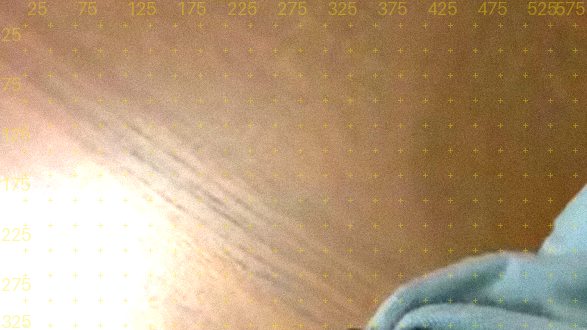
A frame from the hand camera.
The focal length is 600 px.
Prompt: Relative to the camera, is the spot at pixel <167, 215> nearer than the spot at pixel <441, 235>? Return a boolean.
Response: False

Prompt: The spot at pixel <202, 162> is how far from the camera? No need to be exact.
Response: The depth is 31 cm.

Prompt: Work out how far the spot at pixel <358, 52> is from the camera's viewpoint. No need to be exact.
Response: Close to 27 cm.

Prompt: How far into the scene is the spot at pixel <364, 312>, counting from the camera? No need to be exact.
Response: About 27 cm from the camera.

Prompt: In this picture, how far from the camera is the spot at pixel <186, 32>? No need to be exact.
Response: That's 31 cm.

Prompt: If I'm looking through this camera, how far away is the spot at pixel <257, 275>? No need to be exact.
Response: It's roughly 29 cm from the lens.

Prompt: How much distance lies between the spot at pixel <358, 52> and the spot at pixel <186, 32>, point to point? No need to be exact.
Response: 9 cm or so.

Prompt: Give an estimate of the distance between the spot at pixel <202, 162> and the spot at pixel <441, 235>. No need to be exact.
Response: My estimate is 13 cm.

